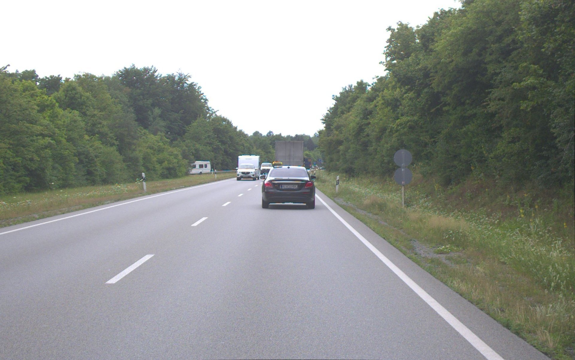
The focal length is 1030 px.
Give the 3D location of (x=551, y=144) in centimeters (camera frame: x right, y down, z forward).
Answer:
(752, -91, 2904)

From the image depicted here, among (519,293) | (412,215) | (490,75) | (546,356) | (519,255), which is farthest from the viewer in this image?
(490,75)

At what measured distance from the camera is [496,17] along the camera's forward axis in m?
32.4

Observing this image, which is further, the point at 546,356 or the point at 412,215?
the point at 412,215

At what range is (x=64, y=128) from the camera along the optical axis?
78365 mm

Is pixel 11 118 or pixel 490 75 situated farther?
pixel 11 118

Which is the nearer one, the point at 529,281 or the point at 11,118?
the point at 529,281

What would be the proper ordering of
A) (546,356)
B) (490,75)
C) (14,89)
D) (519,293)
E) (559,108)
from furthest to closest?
(14,89), (490,75), (559,108), (519,293), (546,356)

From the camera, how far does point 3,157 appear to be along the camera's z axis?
53895mm

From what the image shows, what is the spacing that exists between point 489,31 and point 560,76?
554cm

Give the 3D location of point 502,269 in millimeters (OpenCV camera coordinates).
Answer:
(3129, 1336, 14800)

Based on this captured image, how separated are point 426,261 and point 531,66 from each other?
38.4ft

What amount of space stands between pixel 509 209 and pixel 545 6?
910 centimetres

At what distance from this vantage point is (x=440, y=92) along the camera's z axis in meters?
43.7

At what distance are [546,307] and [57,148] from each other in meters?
63.3

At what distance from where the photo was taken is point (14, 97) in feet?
235

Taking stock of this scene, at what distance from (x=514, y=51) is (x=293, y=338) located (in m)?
24.0

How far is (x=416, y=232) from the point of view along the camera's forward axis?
915 inches

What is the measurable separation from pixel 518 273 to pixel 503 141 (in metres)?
20.4

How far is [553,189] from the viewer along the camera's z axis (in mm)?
28986

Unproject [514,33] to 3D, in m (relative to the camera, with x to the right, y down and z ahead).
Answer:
(7.00, -4.33, 31.43)

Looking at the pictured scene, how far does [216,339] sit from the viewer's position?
8954 millimetres

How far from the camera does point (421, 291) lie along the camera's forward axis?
1231 centimetres
